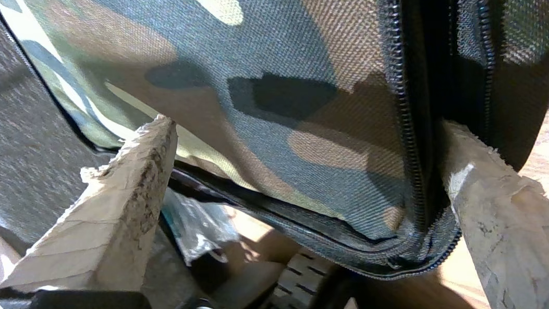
- Along the optical axis, what's the offset from the surface at (236, 135) to the surface at (94, 122) (cm)? Digits only.
= 9.9
- Please estimate how far the surface at (94, 122) lies from the surface at (33, 137). Use cm. Digits only.
= 39.7
- Let me know the depth of the surface at (41, 11). Use cm. Digits only.
= 18.3
- distance the surface at (140, 54) and the surface at (341, 281)
Use cm. Digits only.
= 35.6
- Is the surface at (341, 281) more in the foreground than the surface at (33, 137)? (yes/no)
= Yes.
- what is distance of the surface at (140, 54) to the camera
Use cm. Digits only.
= 15.2
